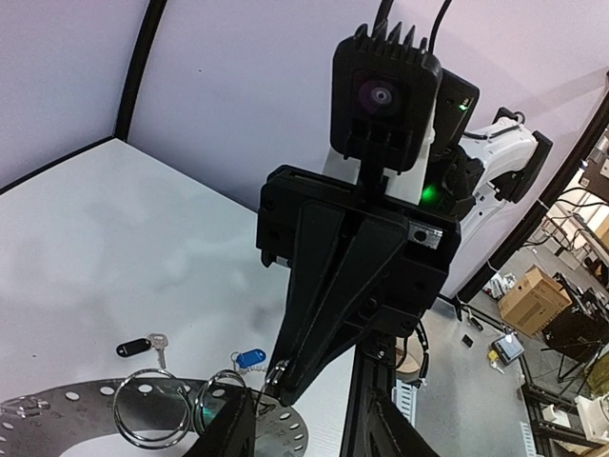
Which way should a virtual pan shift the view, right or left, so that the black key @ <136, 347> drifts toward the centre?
left
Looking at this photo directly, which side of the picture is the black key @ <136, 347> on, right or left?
left
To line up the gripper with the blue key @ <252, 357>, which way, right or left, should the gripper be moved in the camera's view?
left
